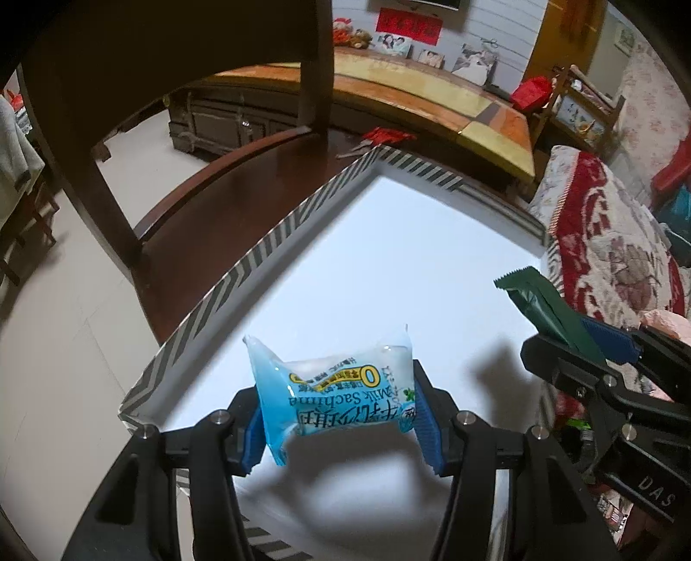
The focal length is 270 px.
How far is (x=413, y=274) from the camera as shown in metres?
0.21

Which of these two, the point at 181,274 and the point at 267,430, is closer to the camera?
the point at 267,430

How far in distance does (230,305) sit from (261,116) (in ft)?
2.43

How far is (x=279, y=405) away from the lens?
75 millimetres

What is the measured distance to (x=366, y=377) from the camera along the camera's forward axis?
88 mm

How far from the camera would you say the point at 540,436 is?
0.06 meters

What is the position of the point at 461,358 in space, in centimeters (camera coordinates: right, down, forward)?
(8.5, 4.3, 17.2)

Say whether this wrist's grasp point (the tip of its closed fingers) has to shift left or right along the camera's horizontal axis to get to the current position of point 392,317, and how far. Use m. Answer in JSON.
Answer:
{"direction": "right", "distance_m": 0.036}

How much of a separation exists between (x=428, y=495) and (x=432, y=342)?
4.09 inches

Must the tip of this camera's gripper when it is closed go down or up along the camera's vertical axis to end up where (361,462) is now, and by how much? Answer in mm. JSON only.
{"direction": "down", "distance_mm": 59}

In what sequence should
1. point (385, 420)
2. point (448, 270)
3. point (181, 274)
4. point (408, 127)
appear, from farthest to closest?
point (408, 127) → point (448, 270) → point (181, 274) → point (385, 420)

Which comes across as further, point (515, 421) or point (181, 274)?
point (181, 274)

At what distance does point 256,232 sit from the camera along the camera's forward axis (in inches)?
8.68

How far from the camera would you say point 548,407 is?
0.12 m

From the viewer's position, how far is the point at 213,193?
0.24 m

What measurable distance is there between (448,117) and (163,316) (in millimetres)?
575

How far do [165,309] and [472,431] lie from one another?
209 millimetres

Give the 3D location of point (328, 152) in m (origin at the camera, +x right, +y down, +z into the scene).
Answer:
(-0.018, -0.188, 0.306)

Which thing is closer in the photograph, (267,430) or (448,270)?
(267,430)

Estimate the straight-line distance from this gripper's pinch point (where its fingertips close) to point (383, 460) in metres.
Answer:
0.06

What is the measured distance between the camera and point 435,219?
246 millimetres

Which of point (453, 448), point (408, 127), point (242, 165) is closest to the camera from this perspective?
point (453, 448)

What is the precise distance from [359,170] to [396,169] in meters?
0.05

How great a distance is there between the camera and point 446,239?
23.3 centimetres

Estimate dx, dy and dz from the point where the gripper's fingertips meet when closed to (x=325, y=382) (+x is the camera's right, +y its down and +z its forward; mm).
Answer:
(-5, -7, -47)

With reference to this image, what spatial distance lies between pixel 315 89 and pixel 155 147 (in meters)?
1.40

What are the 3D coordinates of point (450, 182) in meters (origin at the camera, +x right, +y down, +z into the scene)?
(0.113, -0.121, 0.242)
